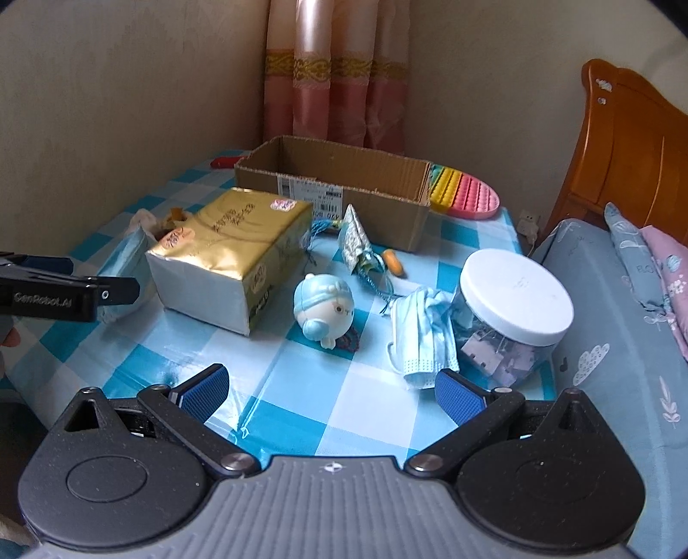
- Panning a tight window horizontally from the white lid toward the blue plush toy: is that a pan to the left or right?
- Left
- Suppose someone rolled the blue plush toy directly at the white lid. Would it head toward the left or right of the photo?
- Right
